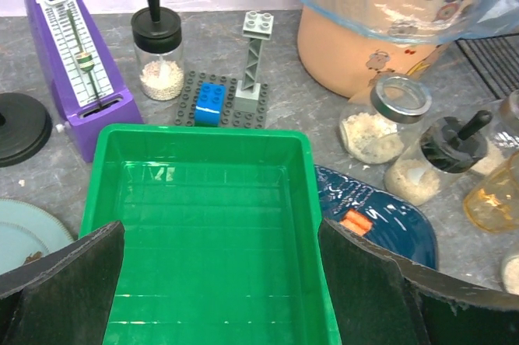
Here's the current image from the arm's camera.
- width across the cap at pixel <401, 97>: 0.07m.
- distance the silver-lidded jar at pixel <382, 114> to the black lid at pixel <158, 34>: 0.28m.
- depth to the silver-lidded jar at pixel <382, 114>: 0.39m.
